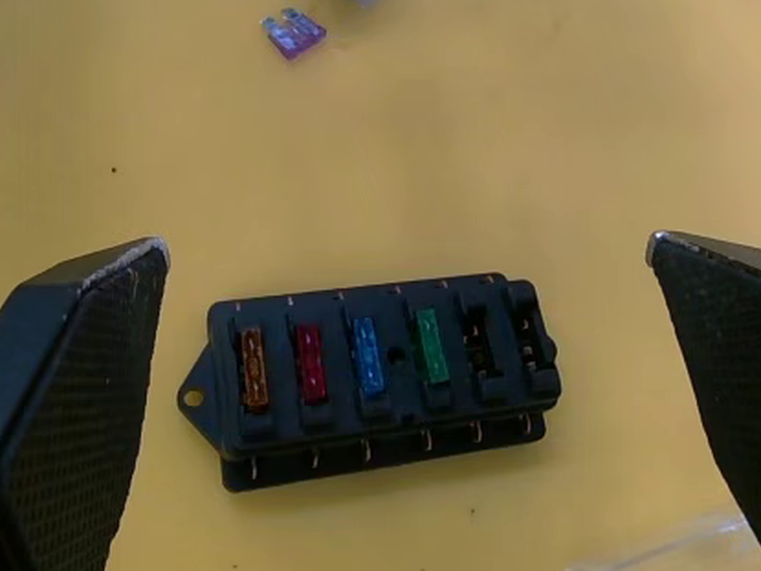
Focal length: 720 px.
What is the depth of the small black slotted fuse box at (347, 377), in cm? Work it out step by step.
True span ≈ 10.1 cm
Edge pixels: (178, 405), (553, 343)
Span in the image = sqrt((553 - 178)^2 + (405 - 343)^2) = 380 px
Distance from the camera = focal length * true span / span in the image = 720 * 10.1 / 380 = 19.1 cm
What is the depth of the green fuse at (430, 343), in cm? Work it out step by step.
True span ≈ 1.9 cm
Edge pixels: (423, 311), (439, 383)
Span in the image = sqrt((439 - 423)^2 + (383 - 311)^2) = 74 px
Distance from the camera = focal length * true span / span in the image = 720 * 1.9 / 74 = 18.5 cm
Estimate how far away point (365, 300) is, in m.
0.194
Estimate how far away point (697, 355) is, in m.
0.095
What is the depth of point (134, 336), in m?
0.090
